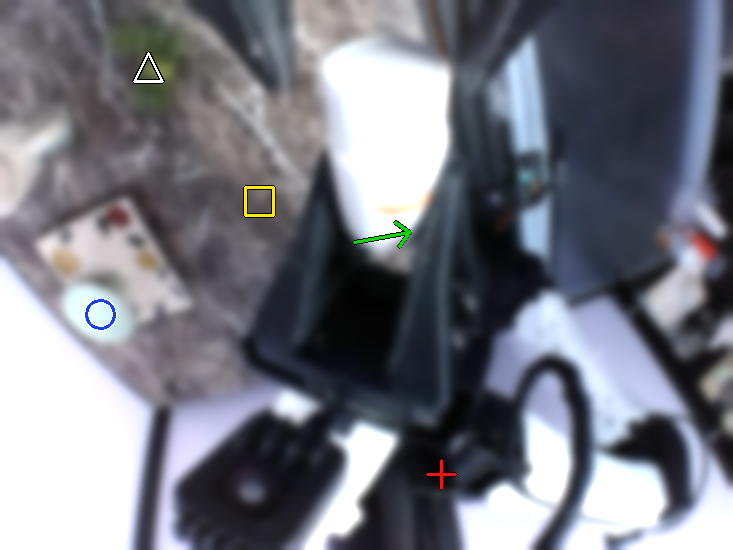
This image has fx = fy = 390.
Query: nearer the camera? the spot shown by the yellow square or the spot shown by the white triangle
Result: spot shown by the white triangle
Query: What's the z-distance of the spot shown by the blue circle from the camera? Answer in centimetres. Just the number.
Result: 49.1
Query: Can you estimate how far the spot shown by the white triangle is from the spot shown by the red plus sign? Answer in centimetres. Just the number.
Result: 45.4
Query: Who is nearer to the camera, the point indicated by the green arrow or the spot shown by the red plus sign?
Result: point indicated by the green arrow
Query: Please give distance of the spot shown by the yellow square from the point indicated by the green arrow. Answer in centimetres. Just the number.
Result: 40.5
